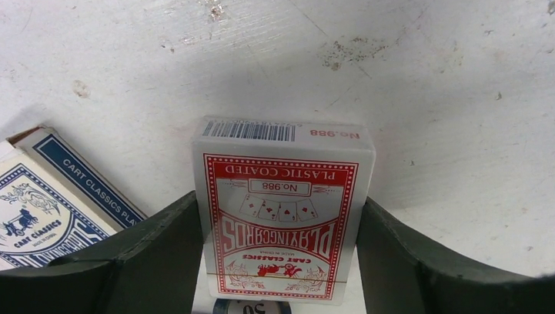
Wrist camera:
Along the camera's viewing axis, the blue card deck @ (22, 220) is 143 millimetres out.
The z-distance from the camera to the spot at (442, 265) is 70 millimetres.
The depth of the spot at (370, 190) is 145 millimetres.
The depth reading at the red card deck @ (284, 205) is 128 millimetres.
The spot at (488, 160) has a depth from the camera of 133 millimetres.
